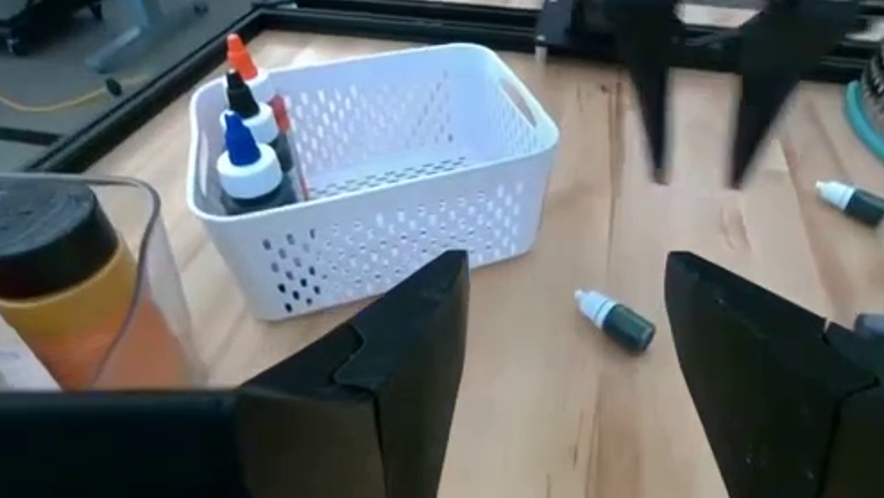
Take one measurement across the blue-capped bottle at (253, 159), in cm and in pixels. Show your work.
True span ≈ 2.8 cm
Edges: (216, 167), (276, 155)
Span in the image = √((276 - 216)² + (167 - 155)²) = 61 px
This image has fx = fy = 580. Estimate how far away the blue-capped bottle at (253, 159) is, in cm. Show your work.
Distance = focal length × true span / span in the image = 580 × 2.8 / 61 = 26.6 cm
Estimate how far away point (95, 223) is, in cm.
22.2
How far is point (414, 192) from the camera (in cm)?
30.8
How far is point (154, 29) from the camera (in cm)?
248.8
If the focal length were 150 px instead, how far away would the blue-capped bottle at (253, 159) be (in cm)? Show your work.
Distance = focal length × true span / span in the image = 150 × 2.8 / 61 = 6.9 cm
